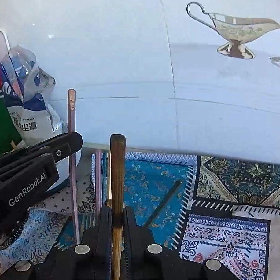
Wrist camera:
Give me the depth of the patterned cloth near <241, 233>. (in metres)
0.276 metres

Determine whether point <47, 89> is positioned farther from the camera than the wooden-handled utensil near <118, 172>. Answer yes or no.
yes

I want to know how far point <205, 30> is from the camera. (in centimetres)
21.9 centimetres

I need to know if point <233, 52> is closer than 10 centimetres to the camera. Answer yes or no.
no

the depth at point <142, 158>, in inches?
15.7 inches

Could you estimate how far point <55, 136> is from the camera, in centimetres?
17.0 centimetres

